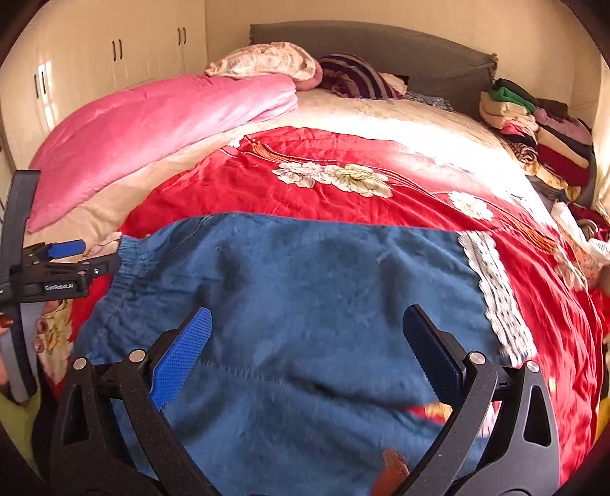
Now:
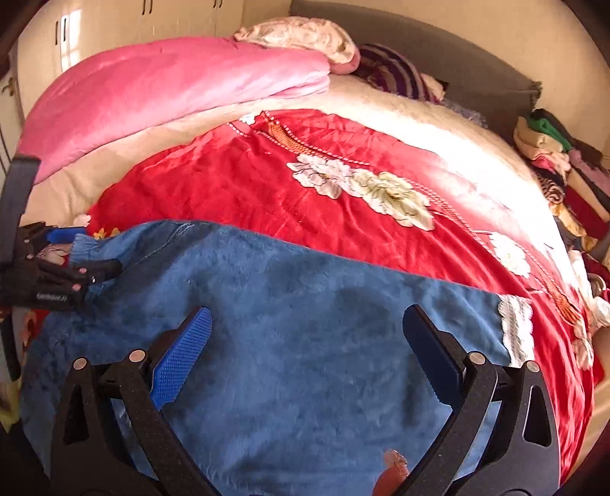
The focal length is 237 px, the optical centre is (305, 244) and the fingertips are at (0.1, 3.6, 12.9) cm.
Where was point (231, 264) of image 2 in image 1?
[244, 233]
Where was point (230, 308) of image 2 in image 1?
[247, 259]
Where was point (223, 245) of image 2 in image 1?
[237, 222]
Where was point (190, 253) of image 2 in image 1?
[215, 230]
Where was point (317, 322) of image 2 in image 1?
[308, 261]
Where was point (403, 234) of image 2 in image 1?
[366, 202]
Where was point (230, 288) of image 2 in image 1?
[246, 247]
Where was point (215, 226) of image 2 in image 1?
[228, 213]
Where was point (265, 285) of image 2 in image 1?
[269, 244]
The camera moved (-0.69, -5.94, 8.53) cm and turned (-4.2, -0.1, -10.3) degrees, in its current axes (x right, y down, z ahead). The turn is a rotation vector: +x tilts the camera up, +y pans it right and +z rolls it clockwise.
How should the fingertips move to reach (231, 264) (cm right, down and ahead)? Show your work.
In image 1: (244, 233)
Lens distortion: small
Without the rotation = (244, 233) rotated by (4.2, 0.1, 10.3) degrees = (249, 205)
Parallax in y = 205 - 264 = -59 px
Pixels from centre = 205 - 244 = -39 px
Depth = (focal length * move down - pixels from centre * move ahead) / parallax = (237 * (-5.94) - (-39) * 8.53) / (-59) = (-1407.78 - (-332.67)) / (-59) = -1075.11 / (-59) = 18.2 cm
Right of the camera: about -6.0 cm
Down from the camera: about 1.6 cm
From the fingertips = (right, down, depth) - fingertips = (-6.0, 1.6, 18.2) - (0.1, 3.6, 12.9) = (-6.1, -2.0, 5.3) cm
Between the fingers? no
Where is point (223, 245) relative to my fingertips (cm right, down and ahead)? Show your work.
In image 1: (237, 222)
Lens distortion: small
Without the rotation = (237, 222) rotated by (4.2, 0.1, 10.3) degrees = (243, 192)
Parallax in y = 192 - 245 = -53 px
Pixels from centre = 192 - 244 = -52 px
Depth = (focal length * move down - pixels from centre * move ahead) / parallax = (237 * (-5.94) - (-52) * 8.53) / (-53) = (-1407.78 - (-443.56)) / (-53) = -964.22 / (-53) = 18.2 cm
Right of the camera: about -6.6 cm
Down from the camera: about 0.1 cm
From the fingertips = (right, down, depth) - fingertips = (-6.6, 0.1, 18.2) - (0.1, 3.6, 12.9) = (-6.7, -3.5, 5.3) cm
Between the fingers? no
